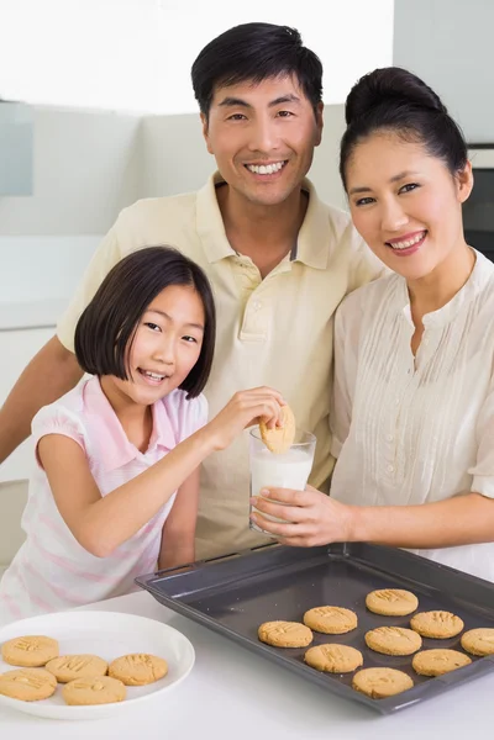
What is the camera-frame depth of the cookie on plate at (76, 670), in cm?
170.3
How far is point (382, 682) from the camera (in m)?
1.673
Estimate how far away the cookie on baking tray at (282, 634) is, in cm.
178.0
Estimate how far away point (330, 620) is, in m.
1.823
